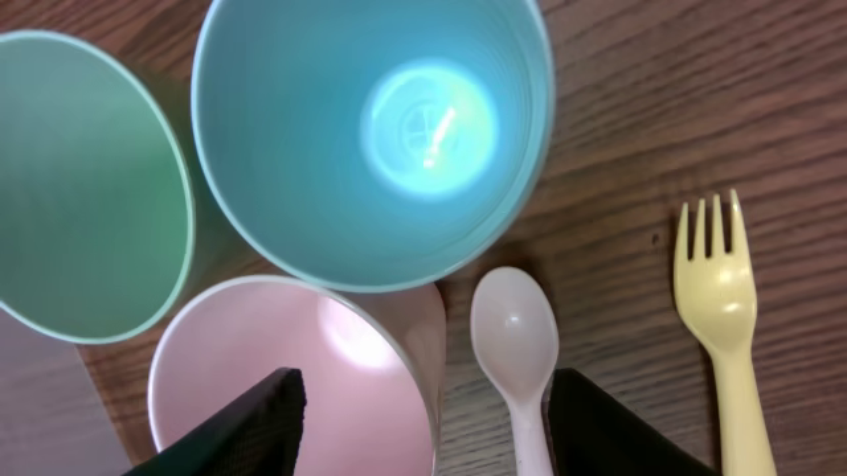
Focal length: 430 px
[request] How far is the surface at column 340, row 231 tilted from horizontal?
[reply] About 85°.
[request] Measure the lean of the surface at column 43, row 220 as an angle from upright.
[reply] About 15°.
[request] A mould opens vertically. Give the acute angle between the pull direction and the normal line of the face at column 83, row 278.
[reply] About 77°.
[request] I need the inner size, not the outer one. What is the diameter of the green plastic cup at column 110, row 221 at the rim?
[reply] About 7 centimetres.
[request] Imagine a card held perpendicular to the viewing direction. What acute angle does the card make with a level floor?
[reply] About 15°.
